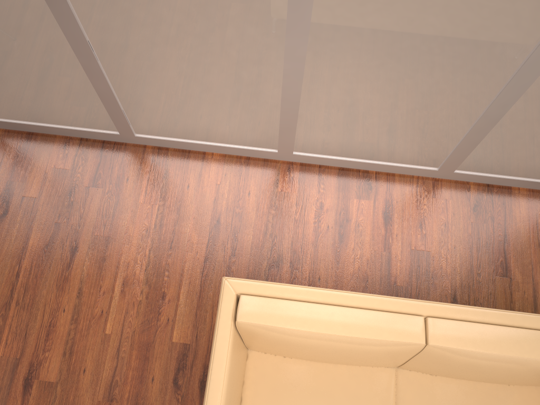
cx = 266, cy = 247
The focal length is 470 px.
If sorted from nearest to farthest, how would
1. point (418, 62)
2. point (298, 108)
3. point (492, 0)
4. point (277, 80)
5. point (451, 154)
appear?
point (492, 0) < point (418, 62) < point (277, 80) < point (298, 108) < point (451, 154)

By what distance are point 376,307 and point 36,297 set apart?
6.64ft

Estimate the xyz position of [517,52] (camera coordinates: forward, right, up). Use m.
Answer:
(1.93, 1.04, 0.81)

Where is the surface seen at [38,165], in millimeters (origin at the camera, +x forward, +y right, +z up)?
(3055, -1495, 537)

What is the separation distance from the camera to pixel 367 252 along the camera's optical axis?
2.91 metres

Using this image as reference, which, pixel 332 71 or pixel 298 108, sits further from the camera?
pixel 298 108

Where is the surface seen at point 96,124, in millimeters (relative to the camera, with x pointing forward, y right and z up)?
(2911, -1065, 773)

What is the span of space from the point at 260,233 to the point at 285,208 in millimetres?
231

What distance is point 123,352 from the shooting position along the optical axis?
272cm

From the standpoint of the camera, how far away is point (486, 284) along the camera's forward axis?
2855 millimetres

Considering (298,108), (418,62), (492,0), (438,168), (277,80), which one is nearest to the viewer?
(492,0)

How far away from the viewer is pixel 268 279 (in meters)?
2.85

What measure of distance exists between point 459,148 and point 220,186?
1.46 m

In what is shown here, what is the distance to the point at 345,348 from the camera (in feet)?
6.55

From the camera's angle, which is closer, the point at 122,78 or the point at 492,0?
the point at 492,0

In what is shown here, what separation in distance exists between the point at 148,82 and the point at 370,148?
1.32 metres

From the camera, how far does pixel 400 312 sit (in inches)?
78.8

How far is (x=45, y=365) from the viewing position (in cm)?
269

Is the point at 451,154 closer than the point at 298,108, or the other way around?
the point at 298,108

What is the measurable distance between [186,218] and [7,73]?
1249 millimetres

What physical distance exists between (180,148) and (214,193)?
0.40 meters

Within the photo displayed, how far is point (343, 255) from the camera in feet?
9.51

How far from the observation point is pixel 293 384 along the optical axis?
7.48ft
